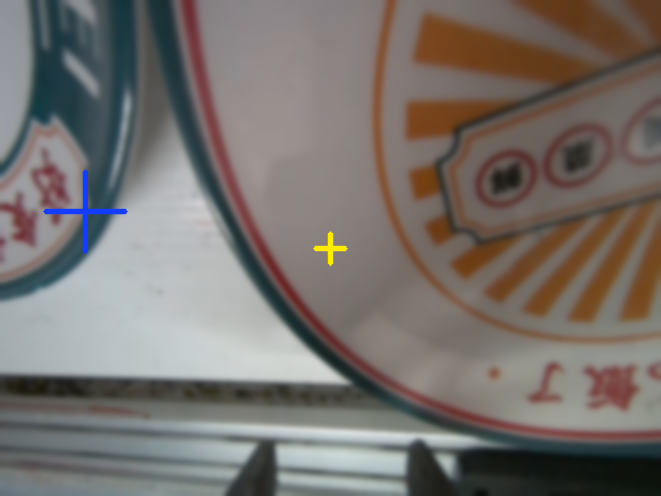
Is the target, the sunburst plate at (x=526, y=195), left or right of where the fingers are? In the photo, the sunburst plate at (x=526, y=195) is found to the right of the gripper.
